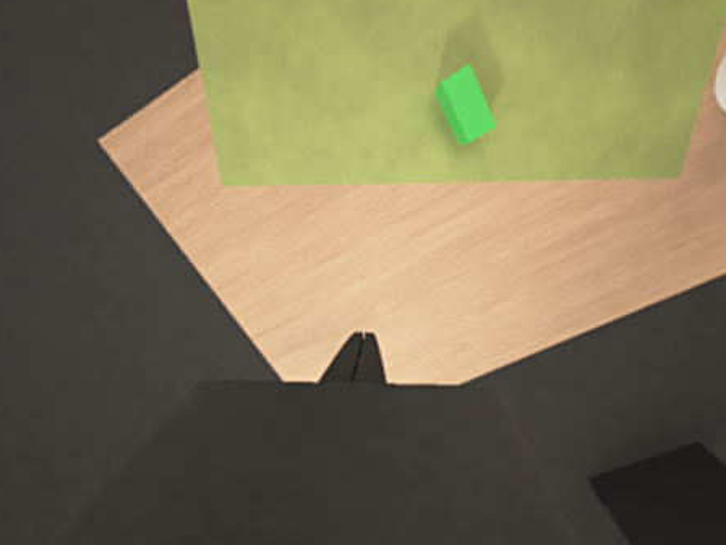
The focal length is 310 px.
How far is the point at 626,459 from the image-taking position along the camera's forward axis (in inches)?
60.69

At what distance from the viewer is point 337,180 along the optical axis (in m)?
0.380

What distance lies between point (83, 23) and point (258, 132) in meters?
1.248

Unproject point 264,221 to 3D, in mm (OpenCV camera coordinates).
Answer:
(-124, -66, 403)

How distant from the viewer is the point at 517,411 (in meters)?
1.480

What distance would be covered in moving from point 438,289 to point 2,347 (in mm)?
2133

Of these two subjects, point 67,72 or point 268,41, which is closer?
point 268,41

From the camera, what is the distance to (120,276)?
4.501 feet

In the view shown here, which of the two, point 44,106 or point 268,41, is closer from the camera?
point 268,41

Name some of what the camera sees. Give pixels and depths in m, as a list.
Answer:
- block (464, 106): 0.304 m

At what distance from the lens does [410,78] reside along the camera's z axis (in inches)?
13.34

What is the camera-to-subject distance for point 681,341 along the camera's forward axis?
1.301 m

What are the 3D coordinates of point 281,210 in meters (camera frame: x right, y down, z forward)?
(-0.101, -0.079, 0.397)

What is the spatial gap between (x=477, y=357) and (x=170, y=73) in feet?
4.371

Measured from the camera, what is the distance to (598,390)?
141.1 centimetres

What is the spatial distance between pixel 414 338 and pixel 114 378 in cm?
174.5

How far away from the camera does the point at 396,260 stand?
40.8cm
